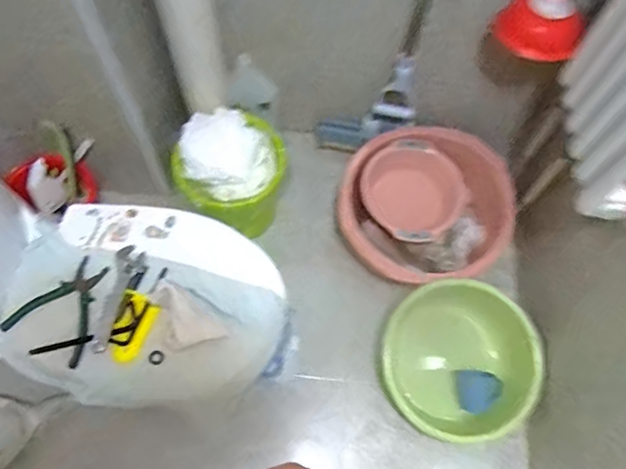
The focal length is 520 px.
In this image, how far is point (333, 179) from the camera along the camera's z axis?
139.1 centimetres

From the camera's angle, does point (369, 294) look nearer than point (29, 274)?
No

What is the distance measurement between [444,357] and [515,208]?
0.409 metres

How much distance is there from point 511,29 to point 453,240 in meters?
0.494

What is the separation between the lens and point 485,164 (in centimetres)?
132.9

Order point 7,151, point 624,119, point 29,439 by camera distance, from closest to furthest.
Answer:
point 624,119, point 29,439, point 7,151

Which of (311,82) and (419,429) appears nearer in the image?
(419,429)

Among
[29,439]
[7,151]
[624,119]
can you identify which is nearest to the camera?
[624,119]

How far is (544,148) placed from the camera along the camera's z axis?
1.199 metres

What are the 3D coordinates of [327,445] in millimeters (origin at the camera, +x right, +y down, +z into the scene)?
(33, 484, 1185)

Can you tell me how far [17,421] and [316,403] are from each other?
64.2cm

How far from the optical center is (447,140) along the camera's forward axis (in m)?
1.344

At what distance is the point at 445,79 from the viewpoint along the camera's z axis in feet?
4.152

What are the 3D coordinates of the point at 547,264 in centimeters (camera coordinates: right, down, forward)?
(55.8, 7.2, 123.4)

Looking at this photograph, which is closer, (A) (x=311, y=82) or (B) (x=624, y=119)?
(B) (x=624, y=119)

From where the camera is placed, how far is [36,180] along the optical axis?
1268 mm

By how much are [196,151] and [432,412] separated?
32.58 inches

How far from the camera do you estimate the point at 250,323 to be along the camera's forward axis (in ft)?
2.830

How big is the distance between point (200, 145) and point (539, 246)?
852 mm

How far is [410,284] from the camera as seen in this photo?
125.8 cm

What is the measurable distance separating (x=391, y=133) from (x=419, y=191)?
6.61 inches

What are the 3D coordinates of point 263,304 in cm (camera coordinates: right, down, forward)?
(-8.3, 11.8, 86.9)

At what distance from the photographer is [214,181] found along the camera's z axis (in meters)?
1.133
